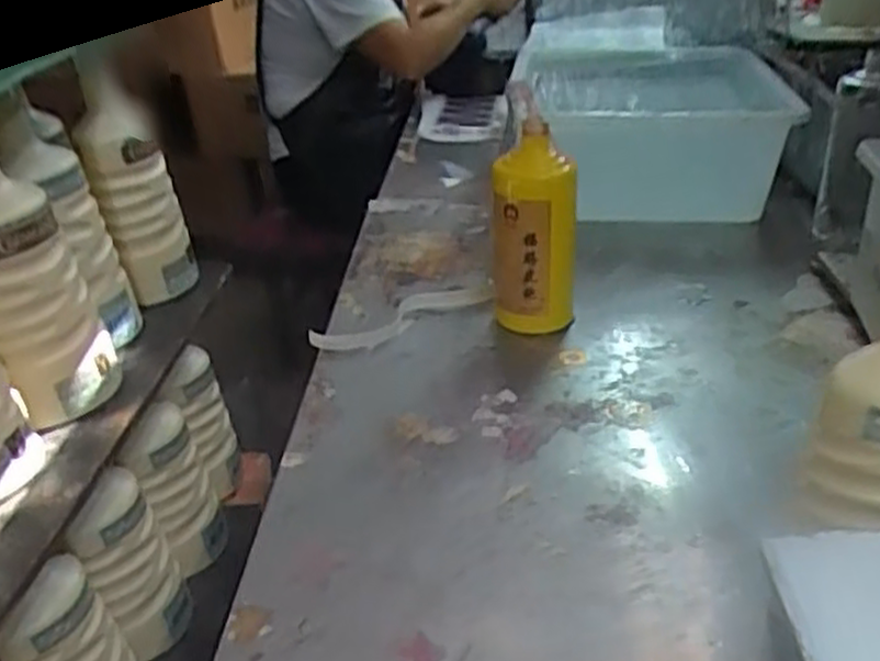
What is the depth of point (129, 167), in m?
0.710
